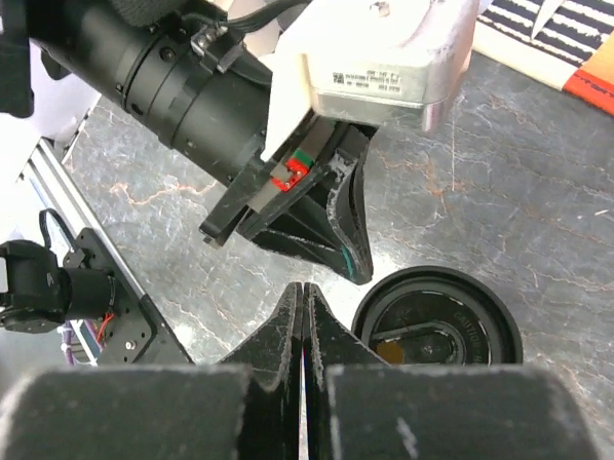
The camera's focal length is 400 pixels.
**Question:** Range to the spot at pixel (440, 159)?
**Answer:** 34.0 centimeters

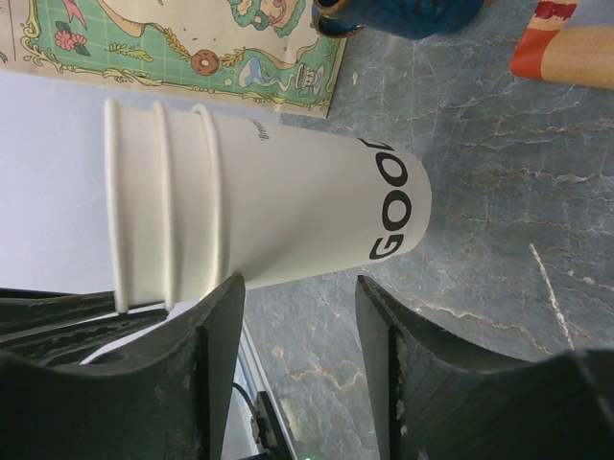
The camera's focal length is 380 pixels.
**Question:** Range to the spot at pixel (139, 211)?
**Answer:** 11.8 centimeters

